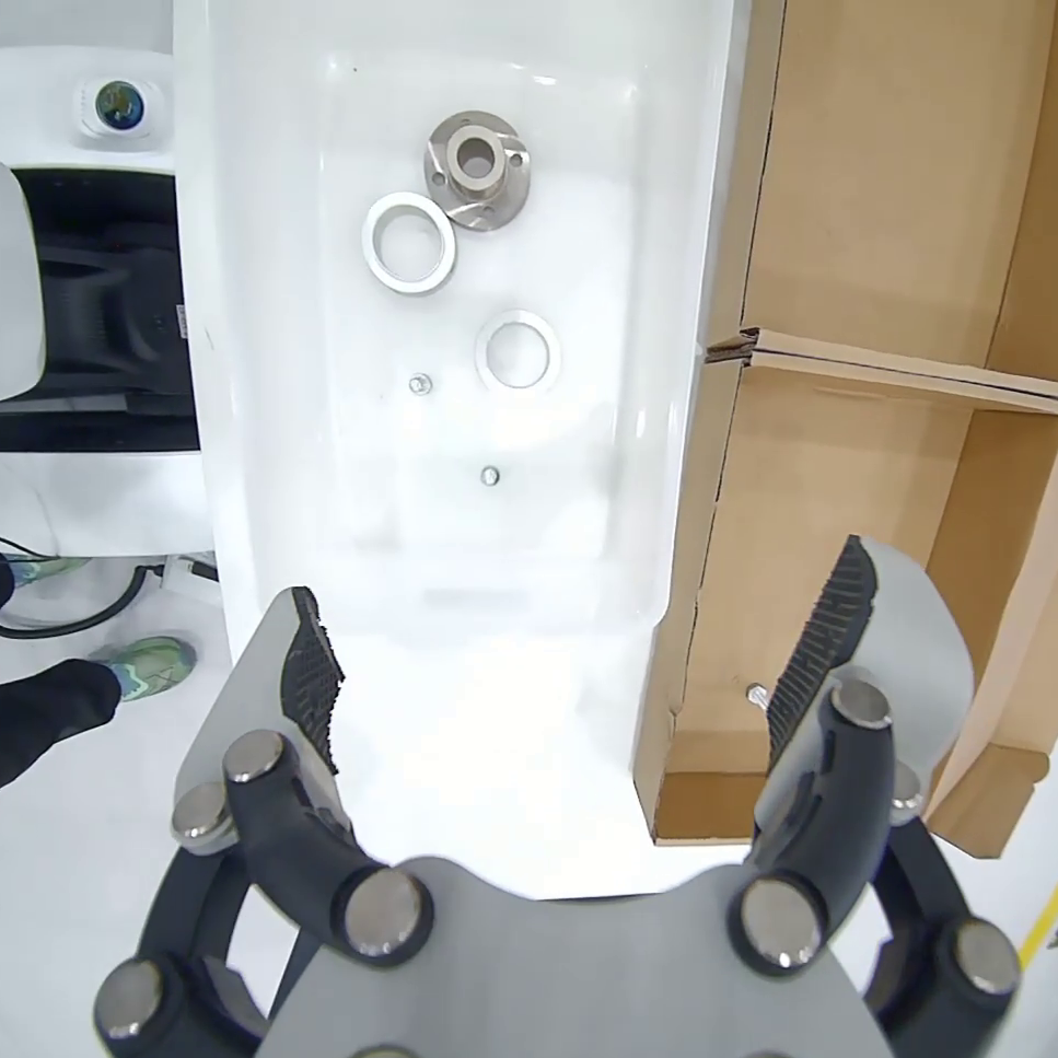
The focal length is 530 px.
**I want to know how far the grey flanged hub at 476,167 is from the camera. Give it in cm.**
26.7 cm

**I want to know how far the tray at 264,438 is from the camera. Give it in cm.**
30.6 cm

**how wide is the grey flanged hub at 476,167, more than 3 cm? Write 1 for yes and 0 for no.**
1

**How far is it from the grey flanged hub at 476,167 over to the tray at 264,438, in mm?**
190 mm

